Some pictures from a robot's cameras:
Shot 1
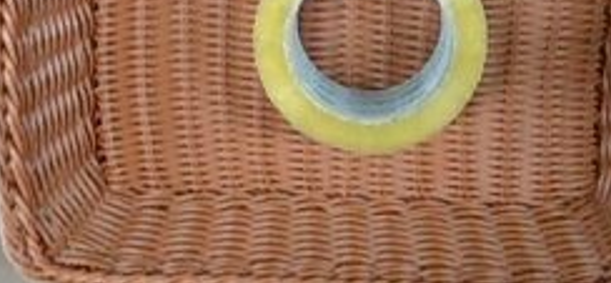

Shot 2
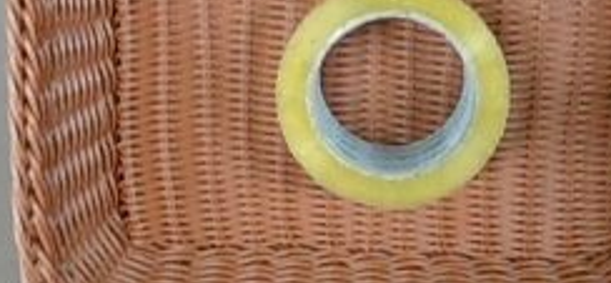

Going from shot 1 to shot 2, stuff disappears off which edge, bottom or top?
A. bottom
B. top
A
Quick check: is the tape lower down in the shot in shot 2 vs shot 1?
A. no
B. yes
B
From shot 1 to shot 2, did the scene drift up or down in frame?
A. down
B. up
A
